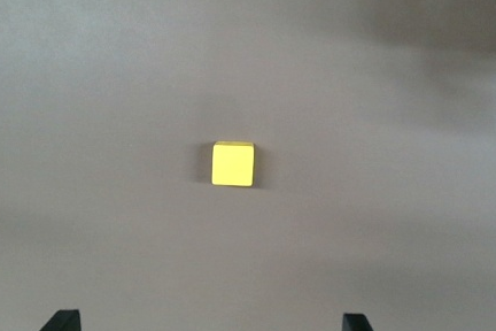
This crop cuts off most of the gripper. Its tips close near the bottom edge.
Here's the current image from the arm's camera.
In a straight line, how far is the block from the fingertips (centimeters)?
=> 38 centimeters
